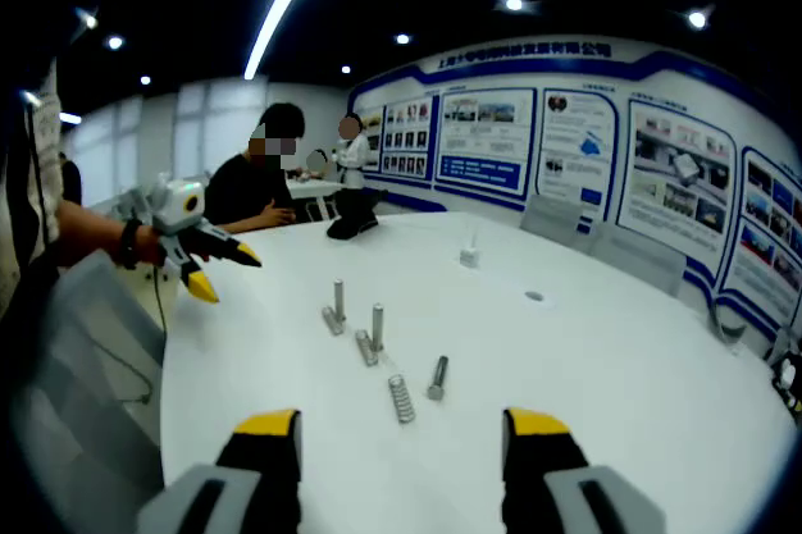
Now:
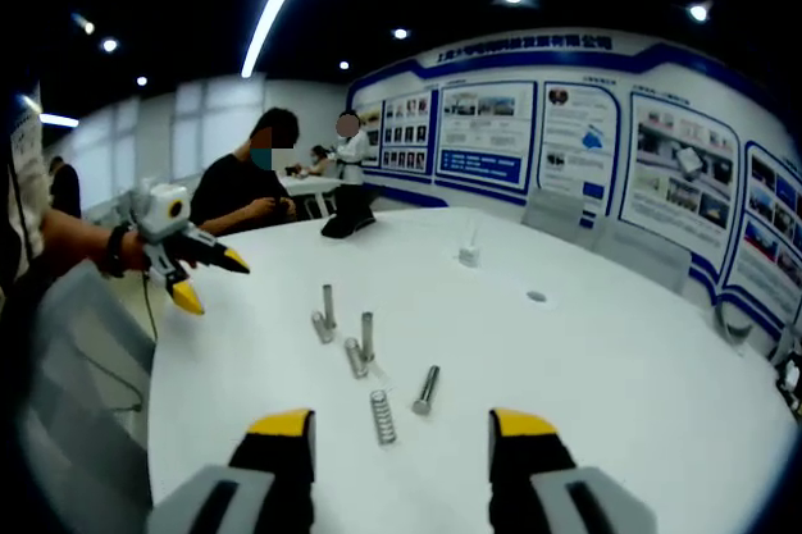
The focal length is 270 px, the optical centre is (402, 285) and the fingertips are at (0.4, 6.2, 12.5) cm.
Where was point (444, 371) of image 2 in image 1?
[452, 361]
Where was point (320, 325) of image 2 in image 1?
[331, 319]
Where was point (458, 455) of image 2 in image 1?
[469, 437]
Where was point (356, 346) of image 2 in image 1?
[366, 337]
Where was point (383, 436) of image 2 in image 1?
[402, 416]
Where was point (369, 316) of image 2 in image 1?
[380, 311]
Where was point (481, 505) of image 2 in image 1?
[493, 503]
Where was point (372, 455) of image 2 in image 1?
[386, 436]
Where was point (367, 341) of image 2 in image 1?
[376, 333]
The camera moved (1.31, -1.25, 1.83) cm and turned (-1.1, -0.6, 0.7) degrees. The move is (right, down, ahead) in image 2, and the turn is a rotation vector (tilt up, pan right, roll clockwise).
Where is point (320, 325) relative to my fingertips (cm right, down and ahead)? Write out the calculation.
Same point in image 1: (331, 319)
Lens distortion: small
Corrected for the turn = (331, 319) rotated by (1.1, 0.6, -0.7) degrees = (335, 315)
Disparity in x = 335 - 320 = 15 px
Pixels from centre = 335 - 402 = -67 px
Depth = (focal length * move right - pixels from centre * move ahead) / disparity = (270 * 1.31 - (-67) * 1.83) / 15 = (353.7 - (-122.61)) / 15 = 476.31 / 15 = 31.8 cm
Right of the camera ~ -10.1 cm
Down from the camera ~ 4.9 cm
Offset = (right, down, depth) - fingertips = (-10.1, 4.9, 31.8) - (0.4, 6.2, 12.5) = (-10.5, -1.3, 19.3) cm
Between the fingers? no
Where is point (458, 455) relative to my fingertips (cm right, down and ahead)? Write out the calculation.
Same point in image 1: (469, 437)
Lens distortion: too large to triangulate
Estimated depth ~ 18.6 cm
Right of the camera ~ 4.5 cm
Down from the camera ~ 13.9 cm
Offset = (right, down, depth) - fingertips = (4.5, 13.9, 18.6) - (0.4, 6.2, 12.5) = (4.1, 7.7, 6.1) cm
Between the fingers? no
